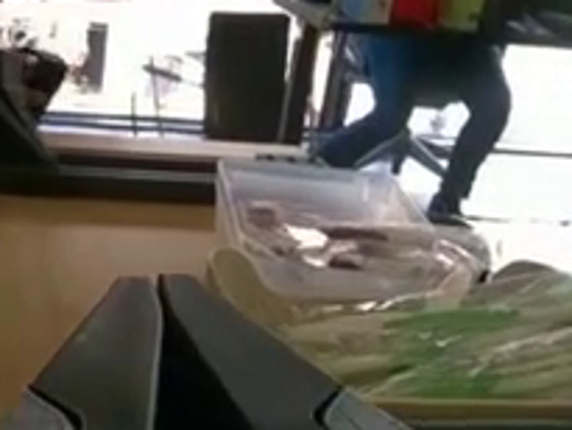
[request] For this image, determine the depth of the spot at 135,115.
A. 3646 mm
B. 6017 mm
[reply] A
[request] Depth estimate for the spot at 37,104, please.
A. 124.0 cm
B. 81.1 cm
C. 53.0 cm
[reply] C
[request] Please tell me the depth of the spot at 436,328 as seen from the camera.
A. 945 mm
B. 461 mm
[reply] B
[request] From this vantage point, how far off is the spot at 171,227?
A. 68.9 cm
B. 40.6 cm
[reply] A
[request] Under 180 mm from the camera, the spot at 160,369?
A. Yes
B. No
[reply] A
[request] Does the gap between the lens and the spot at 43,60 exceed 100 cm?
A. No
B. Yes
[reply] A
